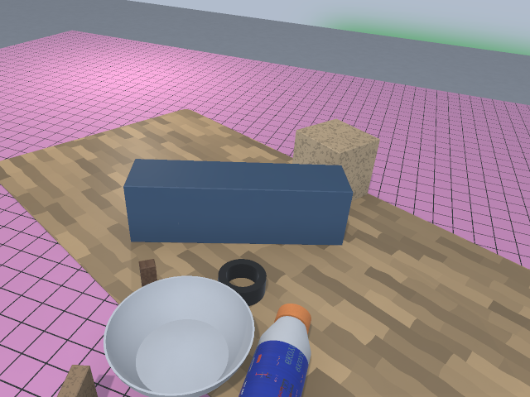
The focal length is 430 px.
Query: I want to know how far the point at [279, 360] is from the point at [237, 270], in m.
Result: 0.136 m
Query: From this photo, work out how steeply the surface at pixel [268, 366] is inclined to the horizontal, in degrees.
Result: 14°
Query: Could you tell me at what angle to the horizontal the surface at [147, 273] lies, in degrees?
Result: 90°
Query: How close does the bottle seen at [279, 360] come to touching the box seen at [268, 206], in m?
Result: 0.119 m
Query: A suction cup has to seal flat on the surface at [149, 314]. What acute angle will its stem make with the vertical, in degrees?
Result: 58°
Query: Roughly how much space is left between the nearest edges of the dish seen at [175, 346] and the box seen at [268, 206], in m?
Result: 0.091 m
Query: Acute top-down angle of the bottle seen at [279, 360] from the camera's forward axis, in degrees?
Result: 14°
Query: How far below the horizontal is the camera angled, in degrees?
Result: 33°
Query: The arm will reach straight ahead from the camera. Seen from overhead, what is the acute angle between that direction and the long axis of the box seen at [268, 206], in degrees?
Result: 84°
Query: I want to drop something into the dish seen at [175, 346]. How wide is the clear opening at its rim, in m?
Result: 0.112 m
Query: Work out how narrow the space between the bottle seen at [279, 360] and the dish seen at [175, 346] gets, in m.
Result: 0.005 m
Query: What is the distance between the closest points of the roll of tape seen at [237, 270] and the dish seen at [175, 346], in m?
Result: 0.016 m
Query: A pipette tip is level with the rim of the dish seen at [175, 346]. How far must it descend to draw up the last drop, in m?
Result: 0.034 m
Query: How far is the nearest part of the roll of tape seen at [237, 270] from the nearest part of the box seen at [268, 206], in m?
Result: 0.047 m
